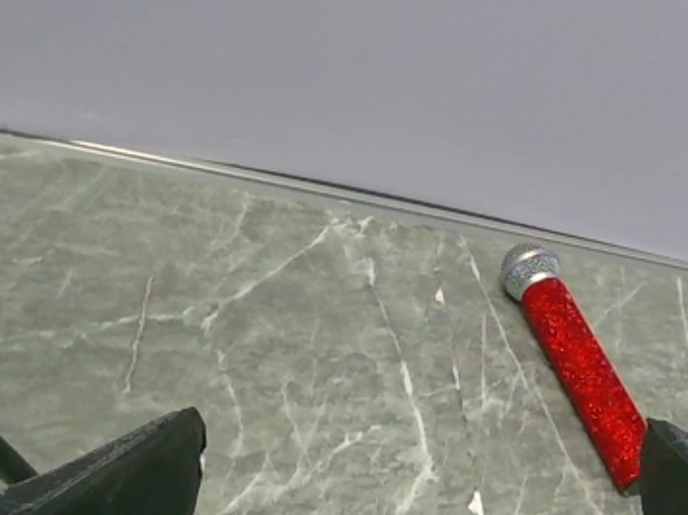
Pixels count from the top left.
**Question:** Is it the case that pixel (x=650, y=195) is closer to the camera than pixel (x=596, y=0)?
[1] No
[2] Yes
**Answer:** 1

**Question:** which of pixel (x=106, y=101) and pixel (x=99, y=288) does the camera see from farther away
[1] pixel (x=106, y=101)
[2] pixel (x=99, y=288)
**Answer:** 1

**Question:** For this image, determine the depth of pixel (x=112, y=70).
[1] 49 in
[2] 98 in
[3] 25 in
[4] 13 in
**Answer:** 3

